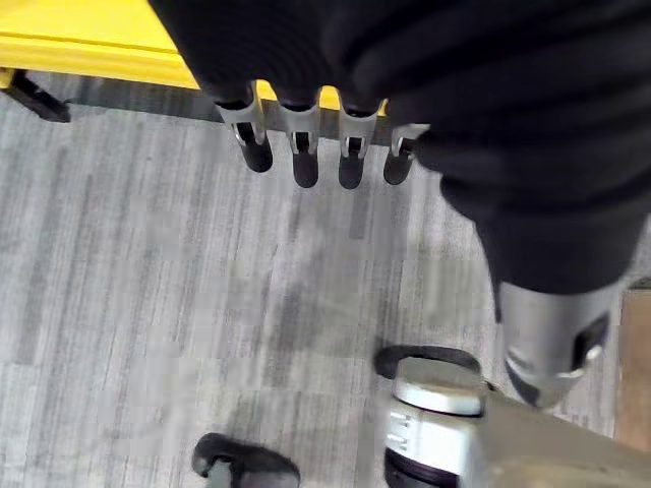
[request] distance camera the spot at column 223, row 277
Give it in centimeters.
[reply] 61.9
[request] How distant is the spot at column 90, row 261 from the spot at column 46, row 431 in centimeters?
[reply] 31.6
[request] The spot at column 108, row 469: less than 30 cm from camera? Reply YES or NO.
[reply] NO.
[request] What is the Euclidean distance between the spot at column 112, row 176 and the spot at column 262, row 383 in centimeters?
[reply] 50.3
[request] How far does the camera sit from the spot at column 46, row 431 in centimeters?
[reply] 56.9
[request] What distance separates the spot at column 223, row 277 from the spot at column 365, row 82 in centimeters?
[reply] 60.1
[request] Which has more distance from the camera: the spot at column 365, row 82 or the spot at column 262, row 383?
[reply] spot at column 262, row 383
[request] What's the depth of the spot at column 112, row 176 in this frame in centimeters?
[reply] 62.8
